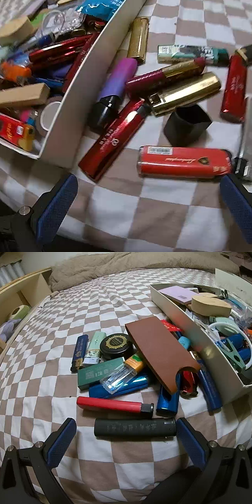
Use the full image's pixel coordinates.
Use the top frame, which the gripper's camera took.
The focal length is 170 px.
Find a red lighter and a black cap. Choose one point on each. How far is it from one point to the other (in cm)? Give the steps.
Red lighter: at (184, 162), depth ≈ 11.8 cm
Black cap: at (187, 123), depth ≈ 11.6 cm
Difference across the image ≈ 2.8 cm
Depth difference = 11.8 − 11.6 = 0.2 cm
Distance = √(difference across the image² + depth difference²) = √(2.8² + 0.2²) = 2.8 cm
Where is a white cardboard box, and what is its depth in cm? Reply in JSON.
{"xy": [82, 90], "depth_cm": 13.2}
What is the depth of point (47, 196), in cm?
7.5
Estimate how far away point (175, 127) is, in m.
0.124
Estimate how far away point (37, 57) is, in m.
0.145
